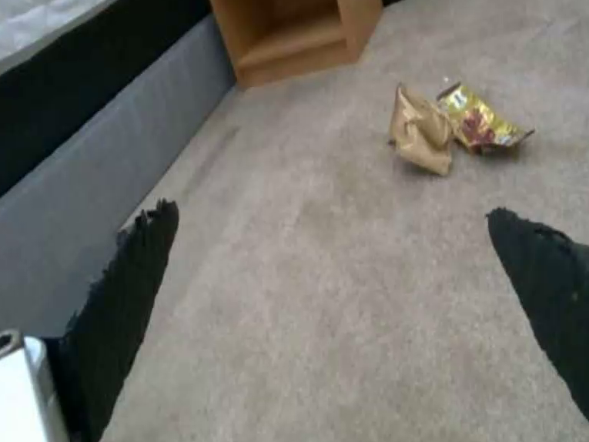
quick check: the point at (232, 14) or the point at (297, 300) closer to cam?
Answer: The point at (297, 300).
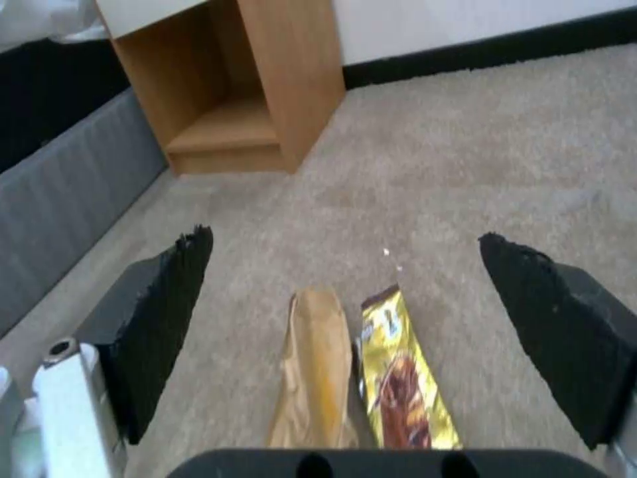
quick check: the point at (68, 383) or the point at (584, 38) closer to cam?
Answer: The point at (68, 383).
